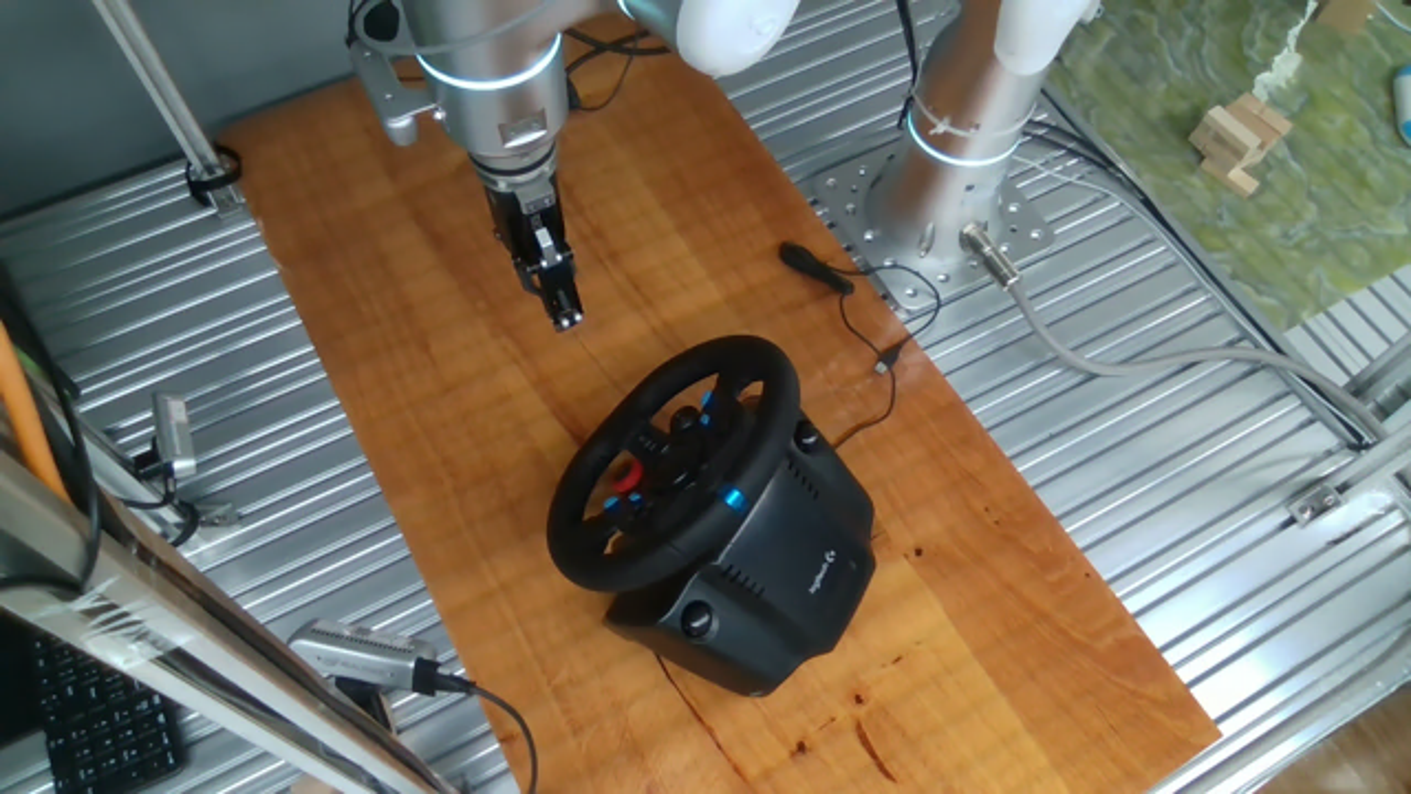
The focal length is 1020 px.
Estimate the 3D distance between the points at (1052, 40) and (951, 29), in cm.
9.6
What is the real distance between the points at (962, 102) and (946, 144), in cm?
6.0
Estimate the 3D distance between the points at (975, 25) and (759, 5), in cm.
39.5
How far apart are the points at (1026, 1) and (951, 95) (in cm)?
14.9
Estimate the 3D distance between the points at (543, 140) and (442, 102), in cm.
7.6
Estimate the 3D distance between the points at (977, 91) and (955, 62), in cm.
3.5
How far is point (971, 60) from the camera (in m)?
0.973
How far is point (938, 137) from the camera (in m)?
1.068
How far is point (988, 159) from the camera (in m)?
1.078
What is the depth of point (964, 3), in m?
0.938
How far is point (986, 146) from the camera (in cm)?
105.8
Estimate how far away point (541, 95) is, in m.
0.712
